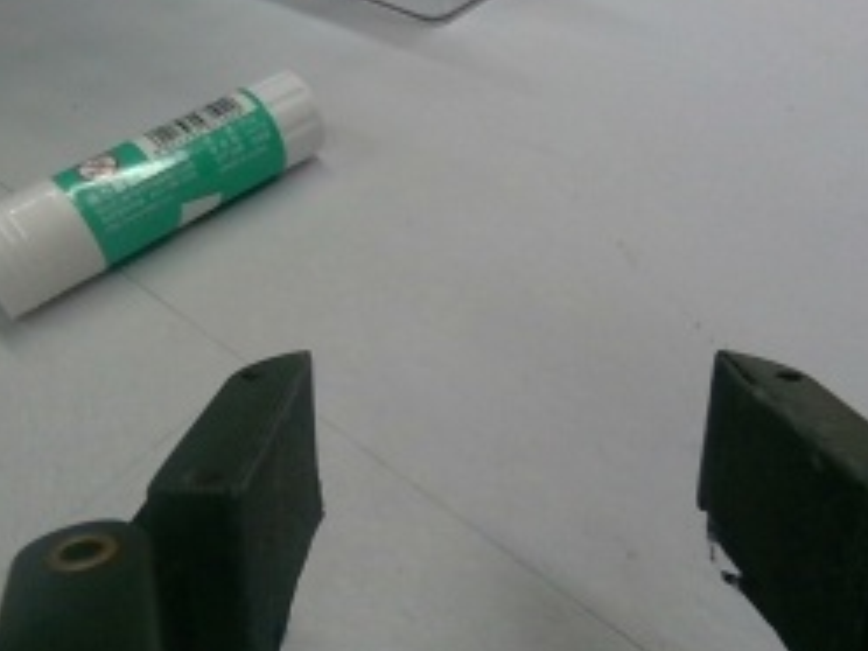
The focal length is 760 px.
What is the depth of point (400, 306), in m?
0.19
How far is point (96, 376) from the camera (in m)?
0.18
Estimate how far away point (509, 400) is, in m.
0.17
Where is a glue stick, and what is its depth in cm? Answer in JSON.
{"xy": [117, 201], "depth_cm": 18.5}
